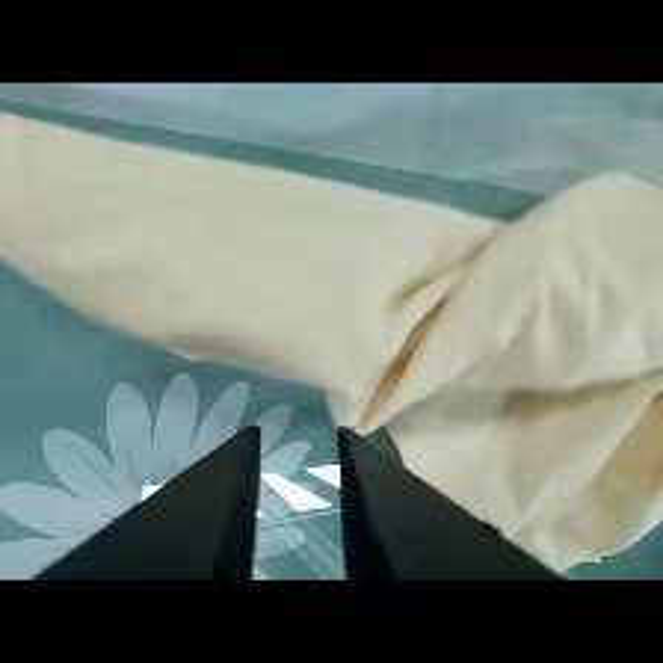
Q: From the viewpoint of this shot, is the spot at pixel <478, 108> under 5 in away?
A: No
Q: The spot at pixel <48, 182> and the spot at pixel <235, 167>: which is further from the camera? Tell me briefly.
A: The spot at pixel <235, 167>, I'd say.
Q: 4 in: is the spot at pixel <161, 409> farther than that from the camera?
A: Yes
